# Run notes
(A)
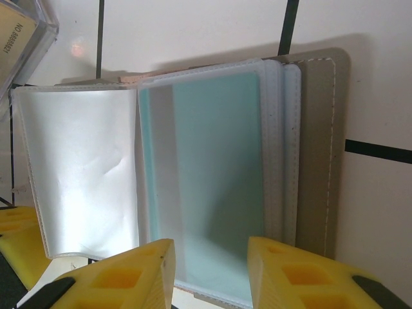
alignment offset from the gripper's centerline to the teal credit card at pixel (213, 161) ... right 0.1cm, up 2.7cm
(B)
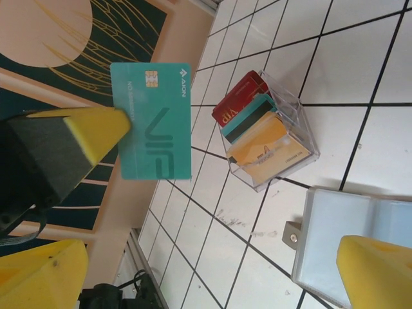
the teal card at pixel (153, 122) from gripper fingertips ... 11.3cm
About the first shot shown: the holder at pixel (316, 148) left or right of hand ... right
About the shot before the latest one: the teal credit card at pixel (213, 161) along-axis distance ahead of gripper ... 1.9cm
